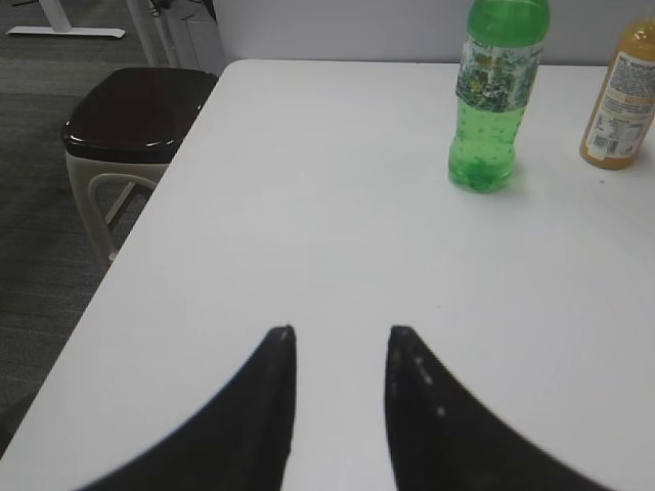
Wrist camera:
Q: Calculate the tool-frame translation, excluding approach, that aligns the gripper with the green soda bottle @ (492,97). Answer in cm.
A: 12.5 cm to the right, then 3.1 cm up
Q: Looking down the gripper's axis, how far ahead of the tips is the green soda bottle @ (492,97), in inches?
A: 12.4 in
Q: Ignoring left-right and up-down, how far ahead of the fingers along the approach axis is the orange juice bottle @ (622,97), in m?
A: 0.350 m
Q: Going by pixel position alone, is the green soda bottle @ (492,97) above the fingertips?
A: Yes
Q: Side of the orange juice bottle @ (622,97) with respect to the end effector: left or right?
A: Right
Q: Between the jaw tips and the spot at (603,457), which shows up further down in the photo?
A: The spot at (603,457)
